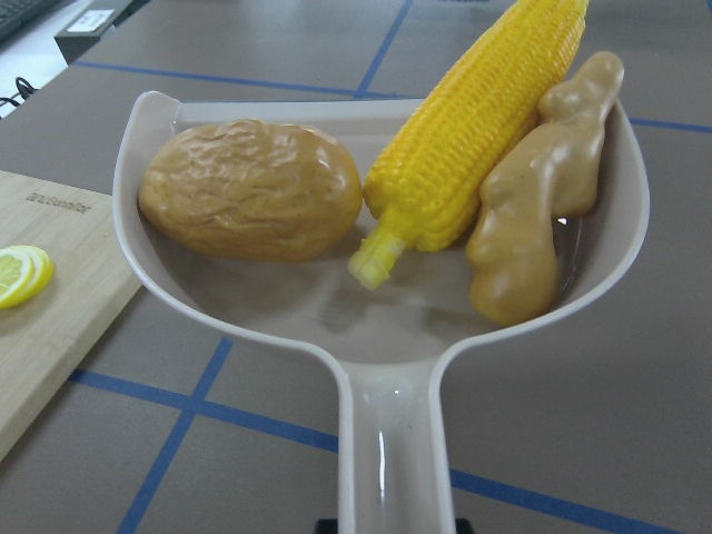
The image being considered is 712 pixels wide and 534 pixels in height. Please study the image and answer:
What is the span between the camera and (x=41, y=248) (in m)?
0.425

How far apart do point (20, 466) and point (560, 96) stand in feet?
1.205

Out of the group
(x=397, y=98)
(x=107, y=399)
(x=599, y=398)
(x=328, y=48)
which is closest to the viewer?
(x=599, y=398)

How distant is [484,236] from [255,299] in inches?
3.52

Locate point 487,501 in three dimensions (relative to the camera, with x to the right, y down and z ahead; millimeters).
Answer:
(74, 130, 290)

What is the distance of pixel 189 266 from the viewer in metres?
0.201

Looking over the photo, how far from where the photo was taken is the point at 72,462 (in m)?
0.322

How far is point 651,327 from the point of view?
0.358m

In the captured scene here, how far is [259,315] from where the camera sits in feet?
0.647

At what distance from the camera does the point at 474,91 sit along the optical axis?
21.3 centimetres

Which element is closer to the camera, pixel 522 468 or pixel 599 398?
pixel 522 468

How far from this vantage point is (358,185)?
19.7 cm

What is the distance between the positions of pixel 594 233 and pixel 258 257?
126 millimetres

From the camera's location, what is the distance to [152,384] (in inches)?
14.02

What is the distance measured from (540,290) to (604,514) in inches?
7.05

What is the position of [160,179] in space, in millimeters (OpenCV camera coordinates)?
(-72, -33, 190)

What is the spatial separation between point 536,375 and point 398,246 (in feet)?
0.629

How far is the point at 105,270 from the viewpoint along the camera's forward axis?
1.326 ft

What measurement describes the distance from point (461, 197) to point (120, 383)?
0.280 m

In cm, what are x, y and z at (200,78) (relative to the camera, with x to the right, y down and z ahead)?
(-19.4, -23.9, 64.4)

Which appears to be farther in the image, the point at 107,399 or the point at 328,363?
the point at 107,399

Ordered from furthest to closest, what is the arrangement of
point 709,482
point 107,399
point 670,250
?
point 670,250, point 107,399, point 709,482

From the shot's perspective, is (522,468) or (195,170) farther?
(522,468)
